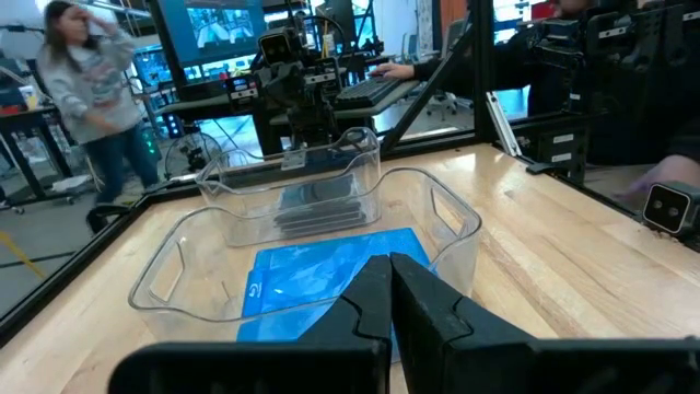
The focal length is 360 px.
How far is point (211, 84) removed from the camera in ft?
3.788

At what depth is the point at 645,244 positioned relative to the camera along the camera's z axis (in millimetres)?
364

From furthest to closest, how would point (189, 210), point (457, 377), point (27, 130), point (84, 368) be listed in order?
point (27, 130), point (189, 210), point (84, 368), point (457, 377)

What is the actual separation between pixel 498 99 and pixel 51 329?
0.776 metres

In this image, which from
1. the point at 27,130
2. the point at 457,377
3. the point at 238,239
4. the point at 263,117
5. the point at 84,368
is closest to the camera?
the point at 457,377

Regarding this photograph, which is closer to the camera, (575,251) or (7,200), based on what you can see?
(575,251)

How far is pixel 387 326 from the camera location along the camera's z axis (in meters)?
0.064

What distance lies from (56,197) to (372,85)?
3.896 metres

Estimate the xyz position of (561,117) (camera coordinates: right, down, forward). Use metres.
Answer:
(0.452, -0.182, 0.763)

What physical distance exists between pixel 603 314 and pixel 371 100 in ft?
2.546

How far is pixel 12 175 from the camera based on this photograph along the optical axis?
359.9 cm

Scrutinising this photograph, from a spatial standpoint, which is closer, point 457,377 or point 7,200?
point 457,377

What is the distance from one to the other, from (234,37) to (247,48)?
0.243ft

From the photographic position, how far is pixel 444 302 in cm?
7.2

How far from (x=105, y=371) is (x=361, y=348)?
15.15 inches

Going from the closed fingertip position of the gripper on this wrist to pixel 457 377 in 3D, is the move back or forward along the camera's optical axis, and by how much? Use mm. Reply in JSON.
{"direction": "back", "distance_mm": 54}

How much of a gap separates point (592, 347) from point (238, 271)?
0.440 meters

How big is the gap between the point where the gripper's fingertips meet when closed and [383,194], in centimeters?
48.4

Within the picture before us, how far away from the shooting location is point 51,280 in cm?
46.0

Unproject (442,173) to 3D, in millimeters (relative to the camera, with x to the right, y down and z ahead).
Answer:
(159, -50, 632)

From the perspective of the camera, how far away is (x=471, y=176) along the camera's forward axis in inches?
23.69

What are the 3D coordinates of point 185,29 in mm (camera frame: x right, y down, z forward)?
(-524, -539, 1098)

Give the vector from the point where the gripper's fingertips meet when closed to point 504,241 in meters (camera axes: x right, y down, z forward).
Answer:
(0.166, 0.027, 0.301)

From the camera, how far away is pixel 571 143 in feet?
2.523

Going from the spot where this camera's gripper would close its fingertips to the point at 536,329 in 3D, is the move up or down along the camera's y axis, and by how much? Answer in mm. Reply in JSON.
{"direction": "down", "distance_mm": 86}

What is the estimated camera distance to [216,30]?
4.014 ft

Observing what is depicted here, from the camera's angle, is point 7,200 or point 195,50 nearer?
point 195,50
